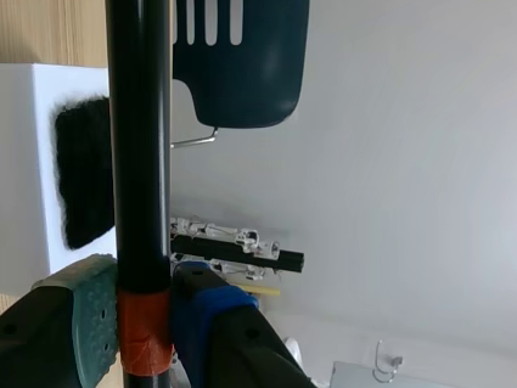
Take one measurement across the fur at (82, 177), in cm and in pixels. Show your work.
Actual size ≈ 9.6 cm
Edge pixels: (79, 100), (86, 244)
Size in pixels = √((86 - 79)² + (244 - 100)²) = 144 px
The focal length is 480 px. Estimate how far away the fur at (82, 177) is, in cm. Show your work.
Depth = focal length × actual size / size in pixels = 480 × 9.6 / 144 = 32.0 cm
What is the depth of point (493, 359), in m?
2.335
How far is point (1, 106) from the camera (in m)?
0.282
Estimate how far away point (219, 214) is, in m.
2.130
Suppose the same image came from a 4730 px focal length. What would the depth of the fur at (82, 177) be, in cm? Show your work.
Depth = focal length × actual size / size in pixels = 4730 × 9.6 / 144 = 315.3 cm
